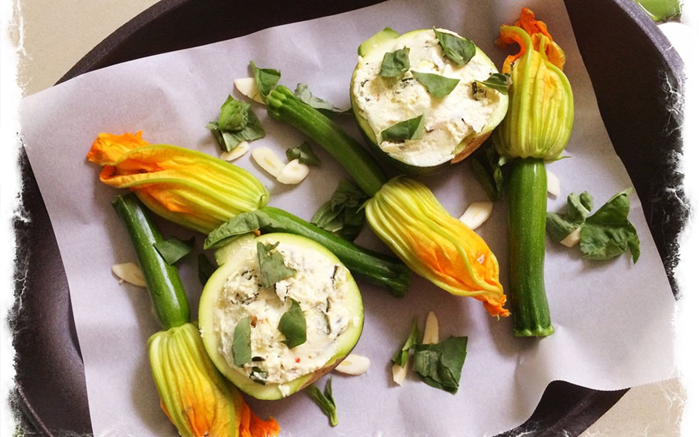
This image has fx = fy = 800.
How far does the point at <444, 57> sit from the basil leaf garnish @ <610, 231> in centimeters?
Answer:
They're about 11.8 cm apart.
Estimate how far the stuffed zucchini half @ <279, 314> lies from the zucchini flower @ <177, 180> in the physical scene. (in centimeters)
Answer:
It's about 8.1 cm.
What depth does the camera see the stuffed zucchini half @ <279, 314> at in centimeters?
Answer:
Somewhere near 36.0 cm.
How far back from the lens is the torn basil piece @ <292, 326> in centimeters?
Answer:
I'd say 35.3 cm.
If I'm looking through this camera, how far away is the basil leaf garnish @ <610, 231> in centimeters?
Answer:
About 39.1 cm.
